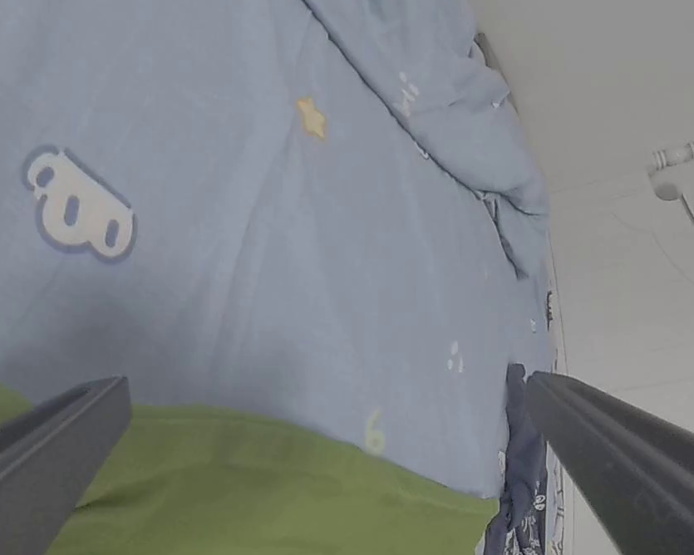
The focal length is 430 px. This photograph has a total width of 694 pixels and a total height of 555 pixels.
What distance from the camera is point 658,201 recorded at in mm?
1054

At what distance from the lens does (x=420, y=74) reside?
17.24 inches

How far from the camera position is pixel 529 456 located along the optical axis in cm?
60.6

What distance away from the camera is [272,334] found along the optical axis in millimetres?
235

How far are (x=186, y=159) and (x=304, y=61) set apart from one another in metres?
0.159

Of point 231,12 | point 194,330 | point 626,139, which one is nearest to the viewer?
point 194,330

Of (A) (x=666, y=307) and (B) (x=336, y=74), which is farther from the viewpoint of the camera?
(A) (x=666, y=307)

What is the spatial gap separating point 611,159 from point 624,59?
495mm

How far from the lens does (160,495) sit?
15.7cm

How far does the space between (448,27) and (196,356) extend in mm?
569

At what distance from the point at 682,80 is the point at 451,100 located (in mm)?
1311

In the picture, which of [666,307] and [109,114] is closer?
[109,114]

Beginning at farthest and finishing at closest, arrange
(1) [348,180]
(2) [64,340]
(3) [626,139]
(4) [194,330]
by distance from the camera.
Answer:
1. (3) [626,139]
2. (1) [348,180]
3. (4) [194,330]
4. (2) [64,340]

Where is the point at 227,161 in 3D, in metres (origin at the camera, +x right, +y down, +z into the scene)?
(-0.065, -0.061, 0.220)

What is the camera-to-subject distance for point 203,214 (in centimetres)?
20.3

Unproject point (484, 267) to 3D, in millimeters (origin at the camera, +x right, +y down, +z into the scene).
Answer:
(209, -10, 649)

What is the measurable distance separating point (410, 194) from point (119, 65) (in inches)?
12.76

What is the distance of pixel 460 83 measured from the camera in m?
0.512

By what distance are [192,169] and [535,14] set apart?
1532mm

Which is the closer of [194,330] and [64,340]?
[64,340]

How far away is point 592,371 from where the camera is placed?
101.3 cm

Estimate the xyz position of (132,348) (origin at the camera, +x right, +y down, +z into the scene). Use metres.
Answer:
(-0.085, 0.031, 0.163)

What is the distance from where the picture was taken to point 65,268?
141 millimetres
